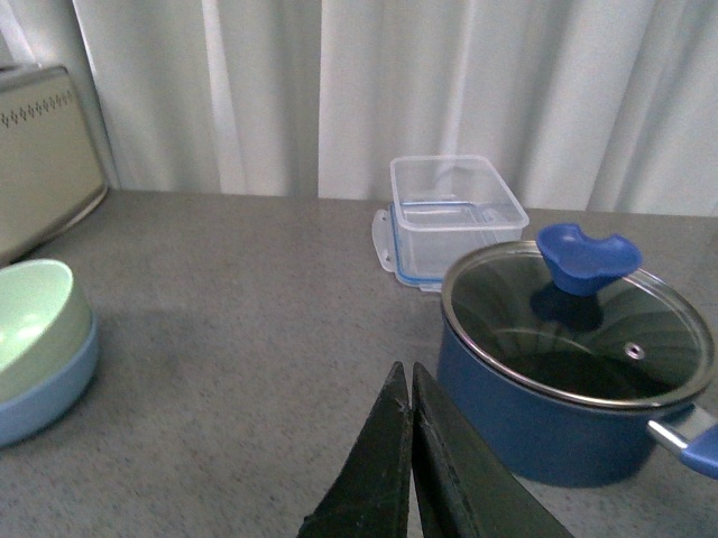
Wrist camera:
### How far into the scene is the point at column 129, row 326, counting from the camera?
roughly 416 millimeters

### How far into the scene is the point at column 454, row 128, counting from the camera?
roughly 590 millimeters

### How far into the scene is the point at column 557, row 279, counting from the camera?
roughly 274 millimeters

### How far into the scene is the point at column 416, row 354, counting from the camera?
roughly 384 millimeters

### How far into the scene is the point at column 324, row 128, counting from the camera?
roughly 599 millimeters

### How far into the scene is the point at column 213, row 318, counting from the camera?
roughly 425 millimeters

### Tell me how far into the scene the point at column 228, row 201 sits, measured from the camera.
roughly 655 millimeters

